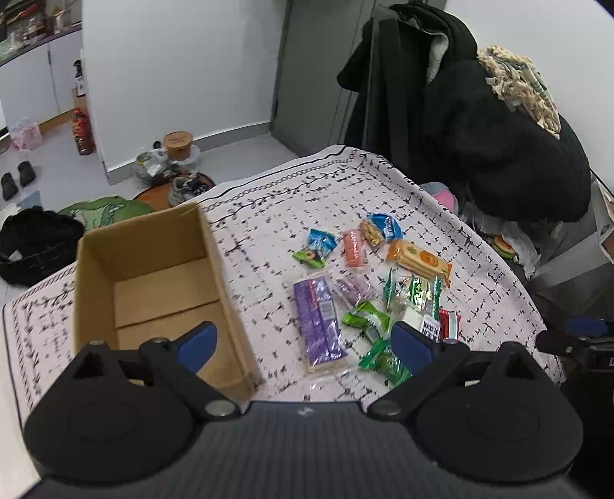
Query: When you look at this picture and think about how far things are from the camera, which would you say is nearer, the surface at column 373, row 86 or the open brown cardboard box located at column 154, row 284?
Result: open brown cardboard box located at column 154, row 284
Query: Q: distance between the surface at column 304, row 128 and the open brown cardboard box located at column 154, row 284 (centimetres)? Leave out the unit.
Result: 120.7
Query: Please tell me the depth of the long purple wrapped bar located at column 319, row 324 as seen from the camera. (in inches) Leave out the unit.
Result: 12.2
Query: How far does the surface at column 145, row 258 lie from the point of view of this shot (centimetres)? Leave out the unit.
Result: 31.7
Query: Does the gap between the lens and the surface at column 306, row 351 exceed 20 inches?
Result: No
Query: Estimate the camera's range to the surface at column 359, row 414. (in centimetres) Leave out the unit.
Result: 5.7
